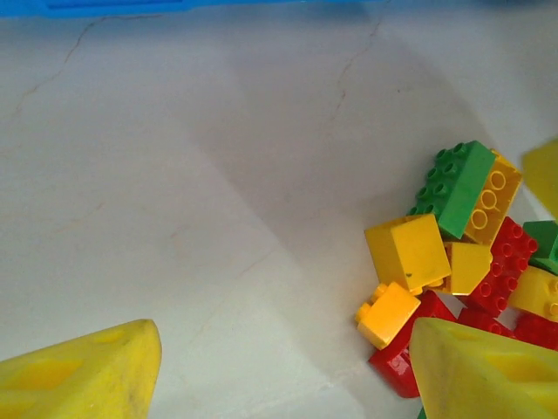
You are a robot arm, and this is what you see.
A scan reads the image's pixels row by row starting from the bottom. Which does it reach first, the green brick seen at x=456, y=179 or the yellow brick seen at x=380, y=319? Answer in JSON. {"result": "the yellow brick"}
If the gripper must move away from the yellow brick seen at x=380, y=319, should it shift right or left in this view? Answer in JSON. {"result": "left"}
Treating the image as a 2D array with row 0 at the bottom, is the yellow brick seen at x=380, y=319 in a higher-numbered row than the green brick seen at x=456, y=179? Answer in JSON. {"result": "no"}
